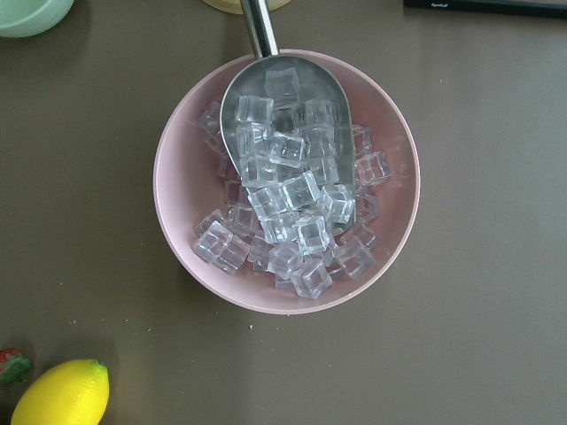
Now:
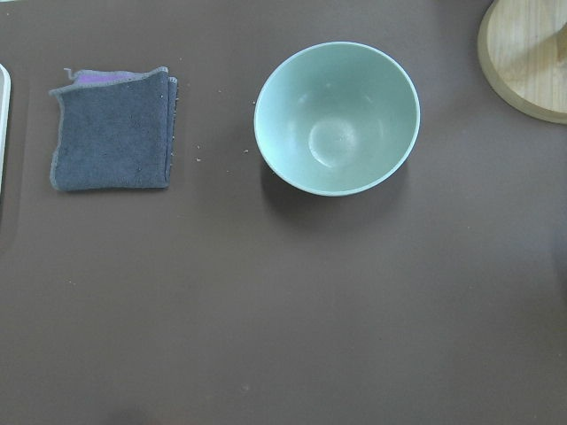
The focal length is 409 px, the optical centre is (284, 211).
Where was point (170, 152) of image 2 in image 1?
out of view
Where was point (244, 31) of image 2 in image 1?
out of view
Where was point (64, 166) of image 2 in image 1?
out of view
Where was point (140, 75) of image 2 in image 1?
out of view
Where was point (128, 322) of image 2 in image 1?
out of view
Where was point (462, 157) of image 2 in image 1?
[137, 27]
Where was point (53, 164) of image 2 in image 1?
out of view
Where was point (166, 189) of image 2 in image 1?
out of view
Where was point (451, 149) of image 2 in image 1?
[130, 18]
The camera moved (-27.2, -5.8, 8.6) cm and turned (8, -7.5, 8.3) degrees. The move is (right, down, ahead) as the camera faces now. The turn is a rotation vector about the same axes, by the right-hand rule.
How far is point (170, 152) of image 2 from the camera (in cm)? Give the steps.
Same point in image 1: out of view, so can't triangulate
Estimated depth ≈ 41.2 cm
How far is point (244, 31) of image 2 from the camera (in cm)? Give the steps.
Same point in image 1: out of view, so can't triangulate
Estimated depth ≈ 42.8 cm
